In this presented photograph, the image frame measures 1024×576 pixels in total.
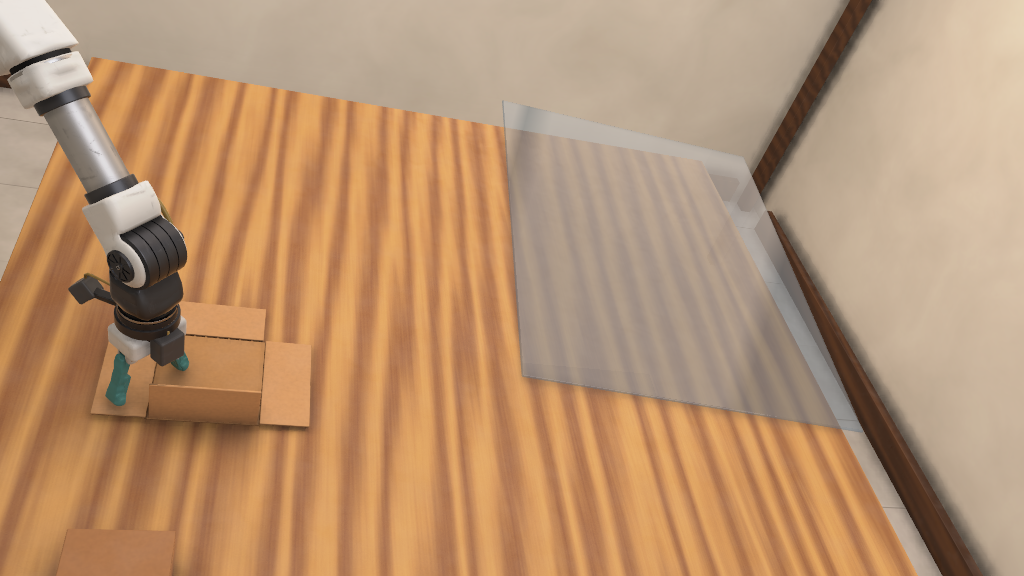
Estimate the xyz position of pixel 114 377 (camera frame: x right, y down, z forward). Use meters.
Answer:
(-0.456, 0.103, 1.007)

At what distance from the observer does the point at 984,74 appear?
2357 millimetres

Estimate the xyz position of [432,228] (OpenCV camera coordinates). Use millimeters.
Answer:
(-133, -99, 1466)

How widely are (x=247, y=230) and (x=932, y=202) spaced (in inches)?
77.65

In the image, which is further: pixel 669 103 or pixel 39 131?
pixel 669 103

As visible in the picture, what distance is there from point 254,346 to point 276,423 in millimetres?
133

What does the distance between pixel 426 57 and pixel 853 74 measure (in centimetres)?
139.7

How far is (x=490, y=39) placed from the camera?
2.791 m

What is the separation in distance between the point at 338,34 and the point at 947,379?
2022mm

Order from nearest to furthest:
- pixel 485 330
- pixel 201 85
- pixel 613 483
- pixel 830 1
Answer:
pixel 613 483
pixel 485 330
pixel 201 85
pixel 830 1

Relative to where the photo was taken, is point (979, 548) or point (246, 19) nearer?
point (979, 548)

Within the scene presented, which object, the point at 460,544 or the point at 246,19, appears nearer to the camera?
the point at 460,544

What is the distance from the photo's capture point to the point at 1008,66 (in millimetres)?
2284

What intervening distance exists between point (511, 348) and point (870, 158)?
6.244ft

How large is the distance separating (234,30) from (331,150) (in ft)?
4.357

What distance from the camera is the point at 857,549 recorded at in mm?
1206

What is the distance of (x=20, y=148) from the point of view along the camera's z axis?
8.019ft

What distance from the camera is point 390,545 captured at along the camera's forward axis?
3.307 feet

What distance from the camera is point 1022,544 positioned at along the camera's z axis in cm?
209.0

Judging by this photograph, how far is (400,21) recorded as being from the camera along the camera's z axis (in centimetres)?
270.6

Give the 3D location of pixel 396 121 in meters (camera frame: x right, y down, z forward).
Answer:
(-0.221, -0.319, 1.680)

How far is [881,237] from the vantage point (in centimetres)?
267.0

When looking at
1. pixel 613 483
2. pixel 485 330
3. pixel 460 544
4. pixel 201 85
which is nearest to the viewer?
pixel 460 544
